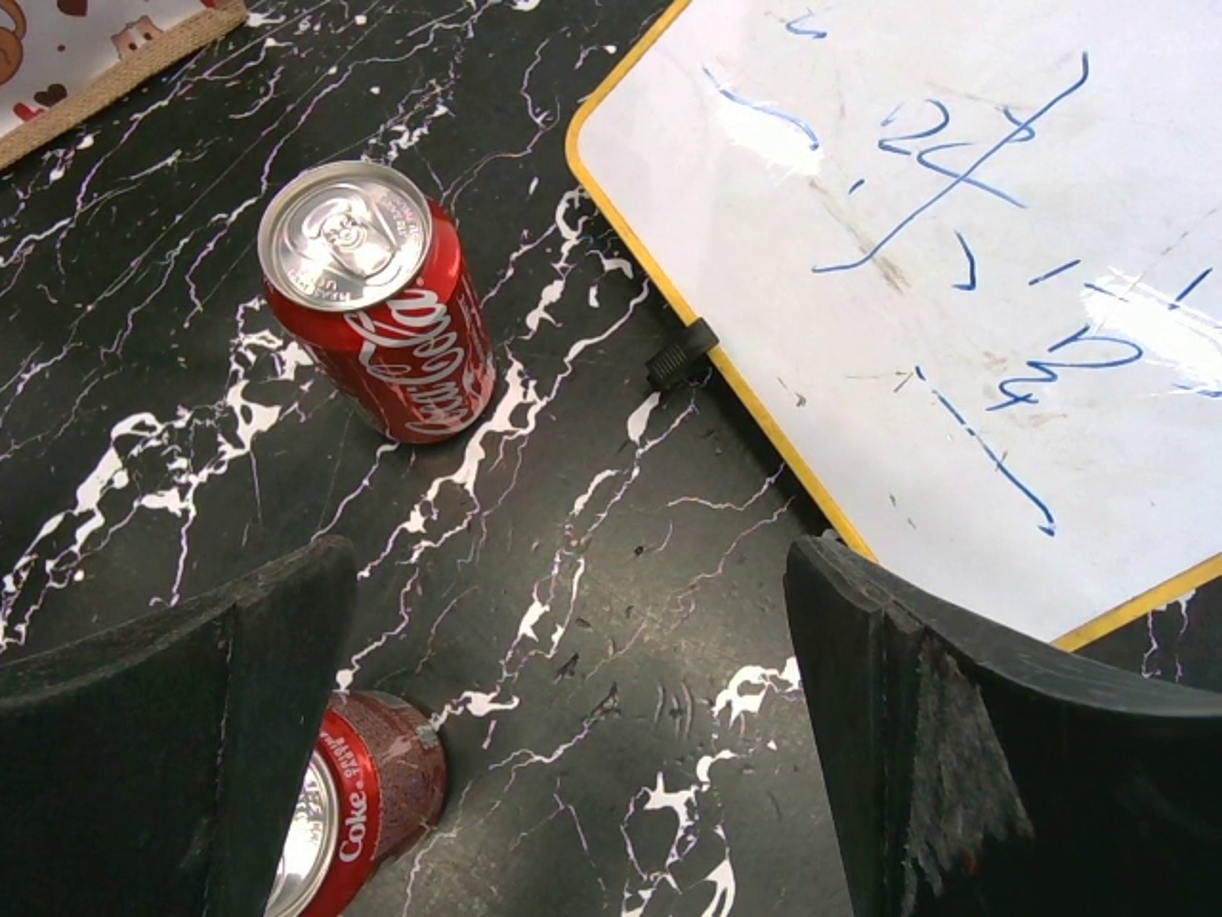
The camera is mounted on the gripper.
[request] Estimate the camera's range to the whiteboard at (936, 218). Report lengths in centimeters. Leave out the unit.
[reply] 27.6
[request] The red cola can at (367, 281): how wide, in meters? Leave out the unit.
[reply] 0.061
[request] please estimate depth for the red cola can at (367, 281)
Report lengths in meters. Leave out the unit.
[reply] 0.228
